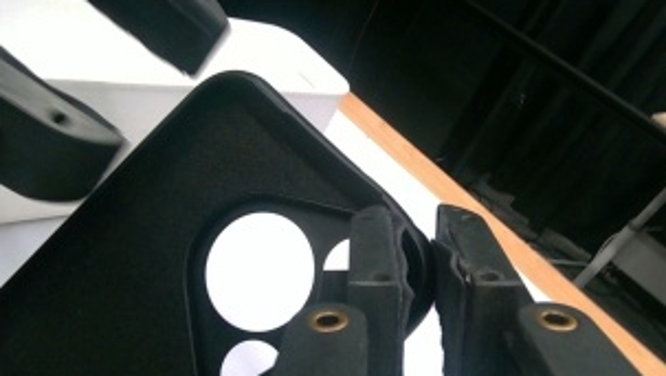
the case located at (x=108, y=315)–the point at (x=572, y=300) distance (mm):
467
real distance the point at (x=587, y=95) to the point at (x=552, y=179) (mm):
1085
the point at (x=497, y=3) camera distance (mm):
1568
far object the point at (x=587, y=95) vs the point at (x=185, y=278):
point at (x=587, y=95)
